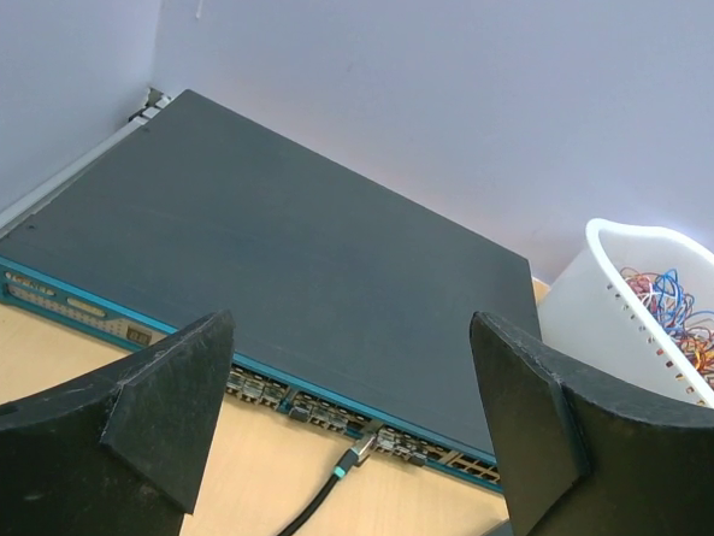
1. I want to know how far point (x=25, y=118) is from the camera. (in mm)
393 millimetres
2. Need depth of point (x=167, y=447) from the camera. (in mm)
105 millimetres
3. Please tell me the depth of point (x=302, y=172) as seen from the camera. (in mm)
497 millimetres
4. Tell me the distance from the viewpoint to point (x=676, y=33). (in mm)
439 millimetres
